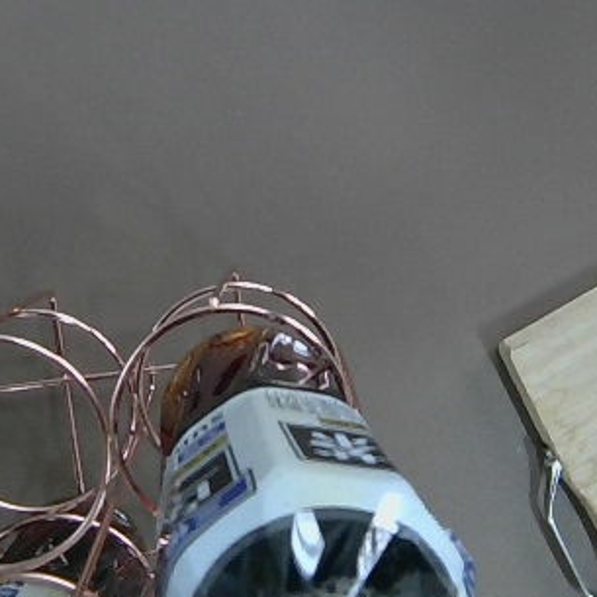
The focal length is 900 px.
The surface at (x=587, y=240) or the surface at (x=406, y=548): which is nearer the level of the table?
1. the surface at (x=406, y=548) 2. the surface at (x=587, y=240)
2.
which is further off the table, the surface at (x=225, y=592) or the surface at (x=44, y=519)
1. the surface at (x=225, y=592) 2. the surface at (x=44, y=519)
1.
